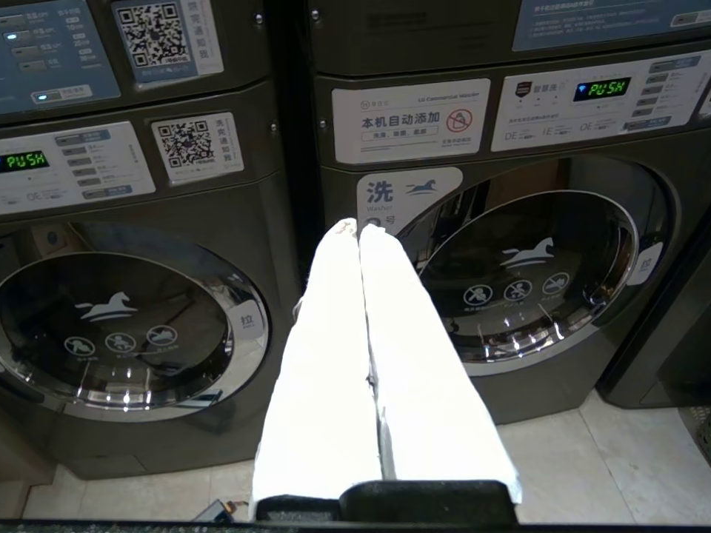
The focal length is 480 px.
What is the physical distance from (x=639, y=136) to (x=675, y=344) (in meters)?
0.636

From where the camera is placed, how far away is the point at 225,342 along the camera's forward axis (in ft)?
2.912

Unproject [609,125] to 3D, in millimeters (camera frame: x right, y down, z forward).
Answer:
(335, -188, 680)

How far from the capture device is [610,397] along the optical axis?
1.329 metres

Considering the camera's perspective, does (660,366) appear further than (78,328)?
Yes

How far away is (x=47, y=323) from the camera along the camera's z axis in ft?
2.572

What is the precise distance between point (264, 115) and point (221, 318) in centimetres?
39.0

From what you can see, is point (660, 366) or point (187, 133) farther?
point (660, 366)

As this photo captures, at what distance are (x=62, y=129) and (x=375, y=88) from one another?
1.216ft

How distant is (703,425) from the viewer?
4.072 feet

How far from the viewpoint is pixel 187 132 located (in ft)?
1.914

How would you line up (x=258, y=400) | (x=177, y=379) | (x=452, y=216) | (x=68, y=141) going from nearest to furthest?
1. (x=68, y=141)
2. (x=452, y=216)
3. (x=177, y=379)
4. (x=258, y=400)

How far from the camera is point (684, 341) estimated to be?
44.24 inches

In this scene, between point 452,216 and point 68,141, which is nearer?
point 68,141

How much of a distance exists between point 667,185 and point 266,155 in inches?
24.39

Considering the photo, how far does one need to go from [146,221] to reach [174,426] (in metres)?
0.573

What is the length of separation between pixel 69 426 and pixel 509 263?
95.1 centimetres

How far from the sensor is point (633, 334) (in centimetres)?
117.0

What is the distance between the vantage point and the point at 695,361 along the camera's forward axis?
1182 millimetres

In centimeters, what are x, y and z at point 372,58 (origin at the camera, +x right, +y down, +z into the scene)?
(1.7, -23.7, 55.9)

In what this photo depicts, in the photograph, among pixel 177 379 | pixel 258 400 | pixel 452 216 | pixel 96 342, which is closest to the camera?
pixel 452 216

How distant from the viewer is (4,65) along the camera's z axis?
47.8cm

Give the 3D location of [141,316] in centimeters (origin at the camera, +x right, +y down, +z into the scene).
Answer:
(-37.0, 8.6, 80.5)
